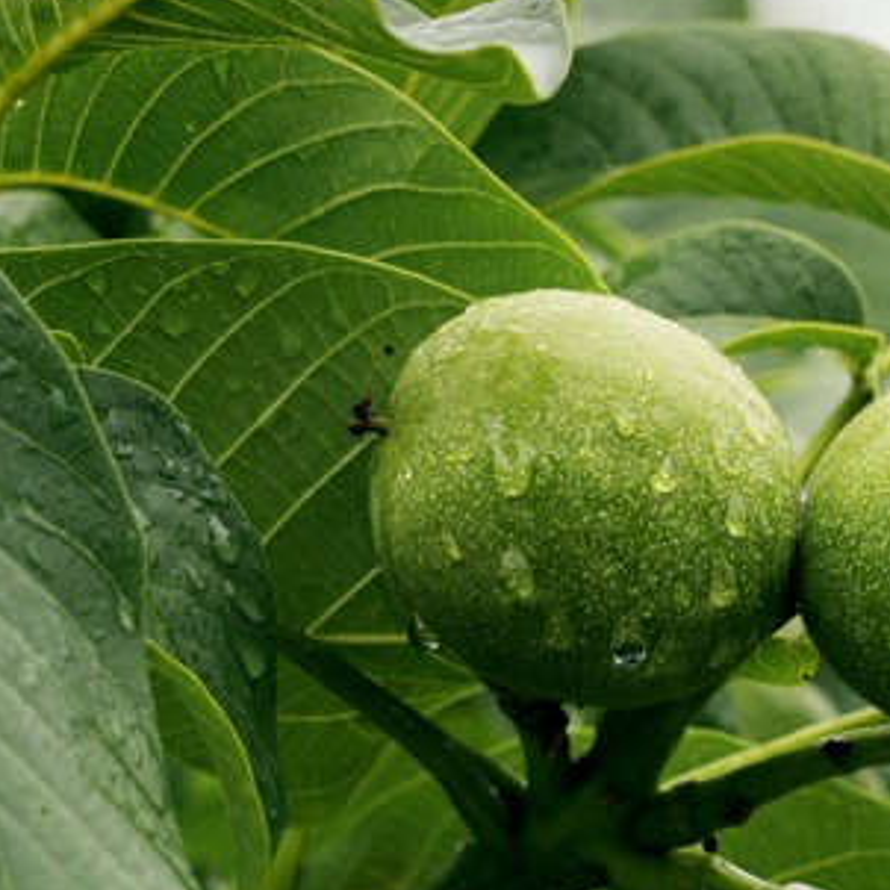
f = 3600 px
The camera sees the green leaf at x=284, y=160 at a depth of 44.1 cm.
